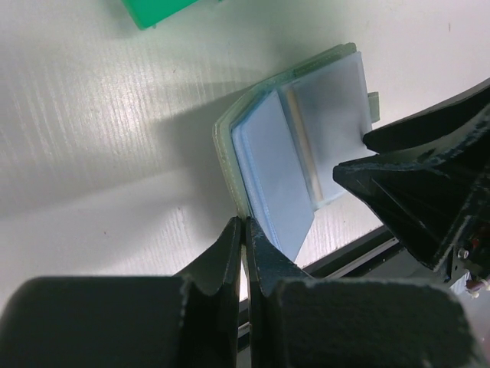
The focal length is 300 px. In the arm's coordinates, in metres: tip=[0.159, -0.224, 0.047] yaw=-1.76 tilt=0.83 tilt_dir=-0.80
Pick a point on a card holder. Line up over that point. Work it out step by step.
Card holder: at (300, 123)
Spot straight below the gripper: (205, 205)
Gap right in the image: about 0.060 m
Gap up in the image: about 0.049 m
Image right, in the arm's axes = (cos(yaw), sin(yaw)) = (cos(-1.76), sin(-1.76)) = (-0.188, -0.982)
Image up, in the arm's axes = (-sin(yaw), cos(yaw)) = (0.982, -0.188)
Move = gap right * image right + gap up * image up = 0.060 * (-0.188, -0.982) + 0.049 * (0.982, -0.188) = (0.037, -0.068) m
New position = tip + move = (0.159, -0.224) + (0.037, -0.068) = (0.196, -0.292) m
Distance to move = sqrt(0.037^2 + (-0.068)^2) = 0.077 m
Lined up to begin with (within 0.02 m)? 0.077 >= 0.02, so no
